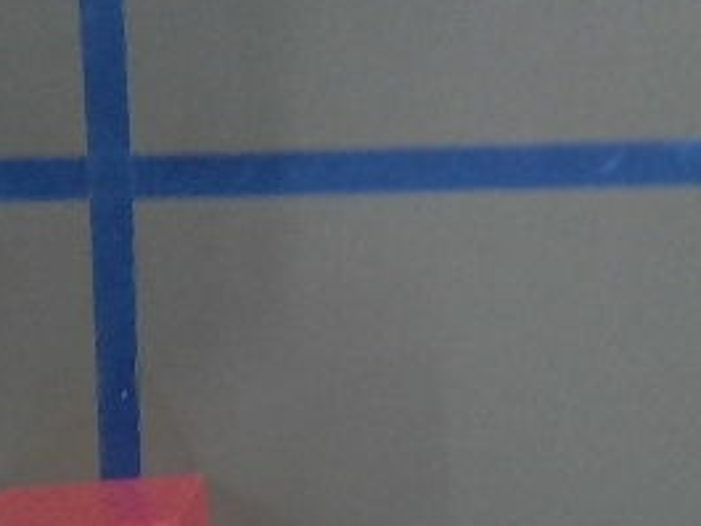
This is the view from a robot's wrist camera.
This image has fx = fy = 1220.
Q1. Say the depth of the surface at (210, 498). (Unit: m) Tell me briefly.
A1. Seen from the camera, the surface at (210, 498) lies at a depth of 0.280 meters.

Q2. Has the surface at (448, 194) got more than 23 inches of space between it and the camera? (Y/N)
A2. N

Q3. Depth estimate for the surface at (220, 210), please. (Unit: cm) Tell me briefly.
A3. The surface at (220, 210) appears at a camera distance of 27.7 centimeters.

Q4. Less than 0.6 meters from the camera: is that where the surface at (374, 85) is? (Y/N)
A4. Y

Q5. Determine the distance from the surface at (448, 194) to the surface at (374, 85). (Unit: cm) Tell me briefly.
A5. Measured in 3D, the distance from the surface at (448, 194) to the surface at (374, 85) is 2.9 centimeters.

